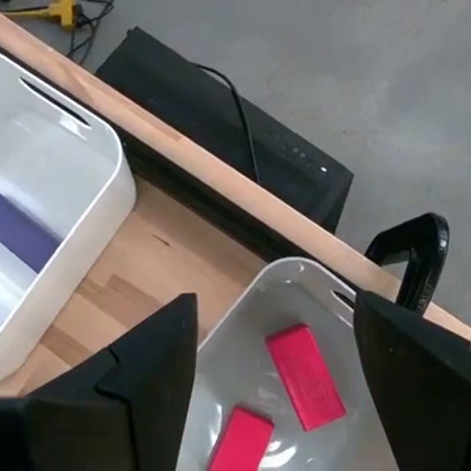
Seen in this image, does the gripper lie left or right of the red bar block at (292, 344)?
left

When the red bar block at (292, 344) is moved to the purple block at (18, 233), does it go right or left in the photo?
left

The direction from the red bar block at (292, 344) to the purple block at (18, 233) in the image: down or up?
up

